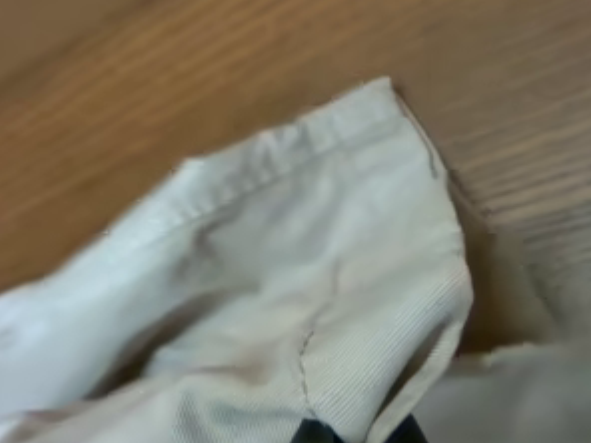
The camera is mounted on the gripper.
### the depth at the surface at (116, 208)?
29.7 cm.

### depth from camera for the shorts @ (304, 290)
24.1 cm.

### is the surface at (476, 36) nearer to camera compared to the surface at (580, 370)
No.

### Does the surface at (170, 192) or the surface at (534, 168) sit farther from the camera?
The surface at (170, 192).

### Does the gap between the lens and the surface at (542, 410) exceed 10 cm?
Yes.

